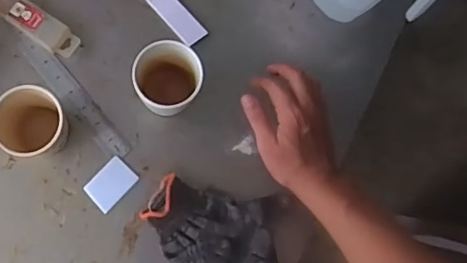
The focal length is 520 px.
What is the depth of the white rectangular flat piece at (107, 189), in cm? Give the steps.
Edges: (92, 202), (129, 166)
True size ≈ 5.9 cm
Size in pixels = √((129 − 92)² + (202 − 166)²) = 52 px
Distance from the camera = focal length × true size / size in pixels = 520 × 5.9 / 52 = 59.0 cm
